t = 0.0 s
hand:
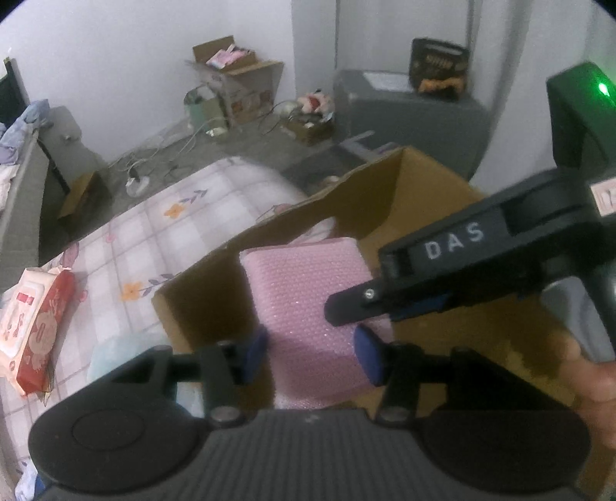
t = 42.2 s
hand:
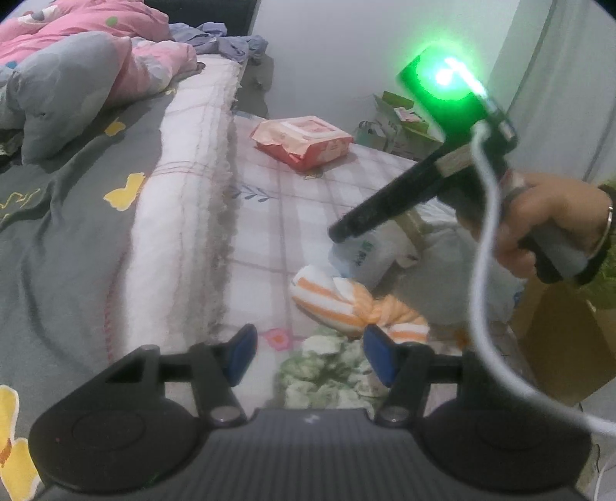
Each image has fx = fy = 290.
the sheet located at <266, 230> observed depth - 0.31 m
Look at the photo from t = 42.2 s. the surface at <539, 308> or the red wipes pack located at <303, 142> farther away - the red wipes pack located at <303, 142>
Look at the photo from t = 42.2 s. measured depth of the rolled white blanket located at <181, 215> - 0.21 m
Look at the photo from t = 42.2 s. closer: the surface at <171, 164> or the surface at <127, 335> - the surface at <127, 335>
